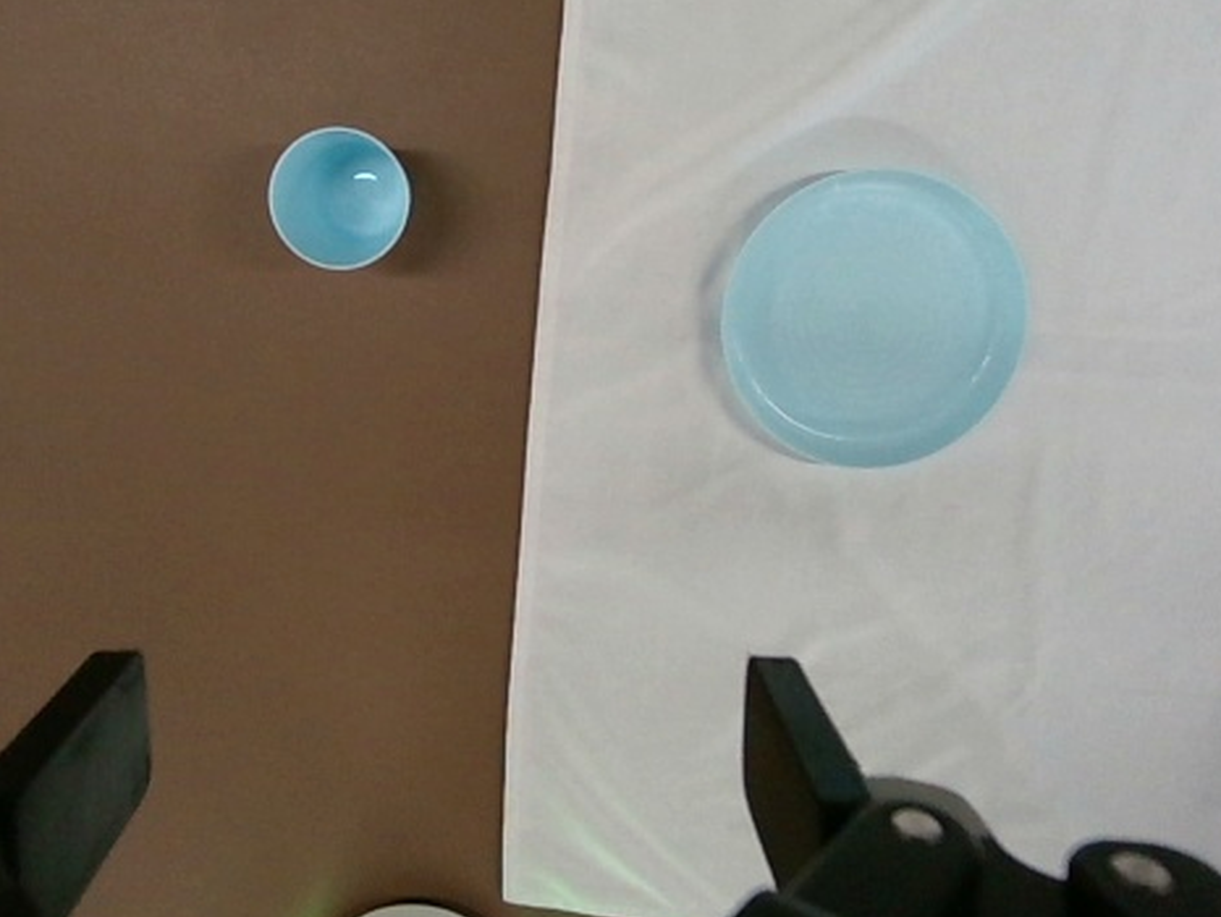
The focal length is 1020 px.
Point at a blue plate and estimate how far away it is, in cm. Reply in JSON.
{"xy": [873, 318], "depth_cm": 62.0}
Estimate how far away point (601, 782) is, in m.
0.68
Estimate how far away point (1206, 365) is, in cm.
62.3
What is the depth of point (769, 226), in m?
0.61
